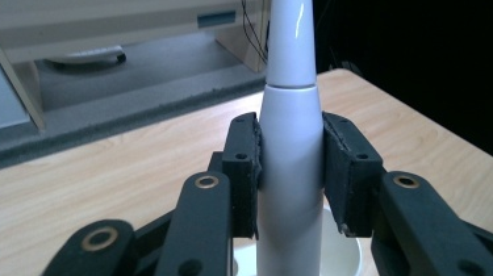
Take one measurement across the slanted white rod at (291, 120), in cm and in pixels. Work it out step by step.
True span ≈ 2.0 cm
Endpoints: (259, 120), (321, 120)
Apparent span = 321 - 259 = 62 px
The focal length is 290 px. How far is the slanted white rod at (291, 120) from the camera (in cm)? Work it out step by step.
Depth = focal length × true span / apparent span = 290 × 2.0 / 62 = 9.4 cm
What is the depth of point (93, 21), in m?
1.186
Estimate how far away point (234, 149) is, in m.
0.081
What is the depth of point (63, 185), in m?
0.357
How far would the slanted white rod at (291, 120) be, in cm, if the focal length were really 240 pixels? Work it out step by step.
Depth = focal length × true span / apparent span = 240 × 2.0 / 62 = 7.7 cm
